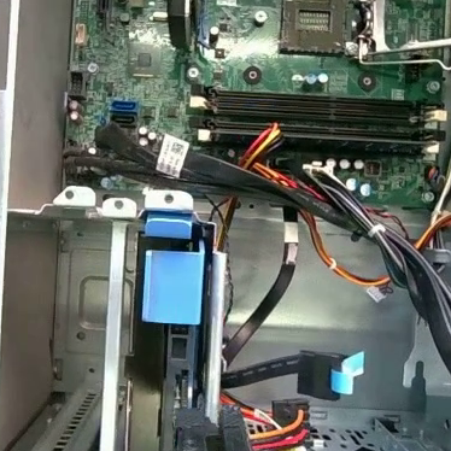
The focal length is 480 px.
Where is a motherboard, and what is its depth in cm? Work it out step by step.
Pixel: (210, 40)
Edge pixels: (72, 51), (442, 74)
Span in pixels = sqrt((442 - 72)^2 + (74 - 51)^2) = 371 px
Actual span ≈ 24.3 cm
Depth = focal length * actual span / span in pixels = 480 * 24.3 / 371 = 31.4 cm
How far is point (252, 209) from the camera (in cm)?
32.5
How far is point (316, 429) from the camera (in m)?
0.31
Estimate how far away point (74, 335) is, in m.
0.33
